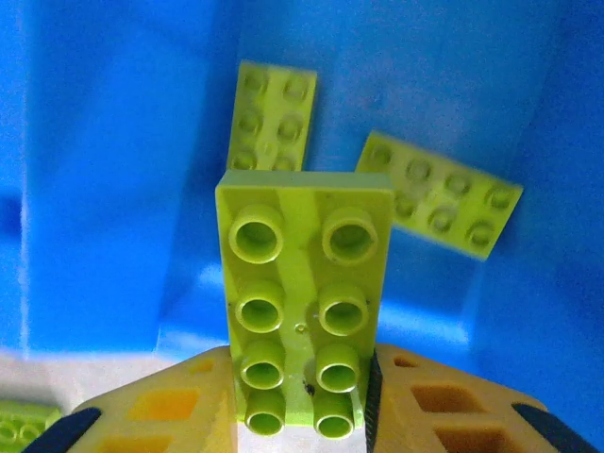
Tell me how far into the scene the lime green lego at pixel [302, 302] sits, measured from the camera.
a) 11.4 cm b) 7.9 cm
Answer: b) 7.9 cm
what's the gap in depth from point [357, 291] to point [535, 74]
a) 13.5 cm b) 24.6 cm c) 7.5 cm
Answer: c) 7.5 cm
From this vantage point, how far off is point [511, 165]?
a) 15.9 cm b) 33.3 cm
Answer: a) 15.9 cm
What distance separates point [555, 176] from the camera?
a) 7.7 cm b) 23.8 cm c) 13.6 cm d) 4.4 cm
Answer: c) 13.6 cm
Say the depth of point [205, 145].
a) 10.3 cm b) 6.9 cm c) 15.4 cm
Answer: c) 15.4 cm
Compute the depth of point [373, 158] in camera coordinates.
a) 29.6 cm b) 14.8 cm
Answer: b) 14.8 cm
